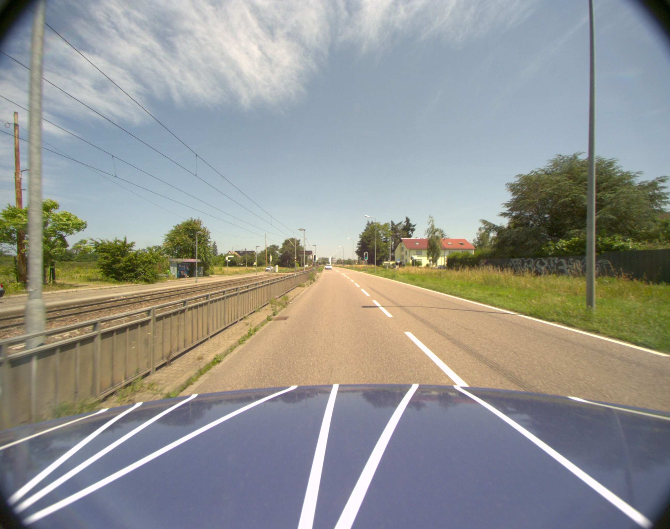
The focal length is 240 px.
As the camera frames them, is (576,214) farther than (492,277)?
Yes

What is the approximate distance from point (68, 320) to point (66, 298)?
8201 millimetres

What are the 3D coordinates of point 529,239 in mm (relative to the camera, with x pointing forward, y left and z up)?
(21342, -17542, 2516)

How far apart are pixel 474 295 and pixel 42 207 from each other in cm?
2669

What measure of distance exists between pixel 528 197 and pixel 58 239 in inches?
1527

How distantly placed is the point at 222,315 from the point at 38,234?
22827 mm

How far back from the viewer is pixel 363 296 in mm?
12049

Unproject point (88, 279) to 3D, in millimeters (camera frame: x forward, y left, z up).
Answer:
(21516, 22636, -1118)

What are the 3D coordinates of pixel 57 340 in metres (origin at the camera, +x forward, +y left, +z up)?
(5.75, 6.82, -1.79)

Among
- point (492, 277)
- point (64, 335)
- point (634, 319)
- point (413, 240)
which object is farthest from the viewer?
point (413, 240)

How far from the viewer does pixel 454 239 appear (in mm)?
78919

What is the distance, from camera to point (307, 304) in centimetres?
1006

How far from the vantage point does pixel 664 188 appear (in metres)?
19.2

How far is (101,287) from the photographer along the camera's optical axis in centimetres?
1909

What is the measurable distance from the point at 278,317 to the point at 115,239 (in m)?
22.5

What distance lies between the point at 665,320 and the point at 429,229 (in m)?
45.9

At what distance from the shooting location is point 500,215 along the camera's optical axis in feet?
89.2

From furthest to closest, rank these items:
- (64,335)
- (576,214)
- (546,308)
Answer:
(576,214)
(546,308)
(64,335)

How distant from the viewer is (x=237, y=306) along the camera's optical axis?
6067 millimetres

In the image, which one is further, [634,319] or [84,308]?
[84,308]

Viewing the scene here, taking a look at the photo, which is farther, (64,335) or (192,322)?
(64,335)

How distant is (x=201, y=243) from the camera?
3268 centimetres

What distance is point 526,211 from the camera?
73.5ft
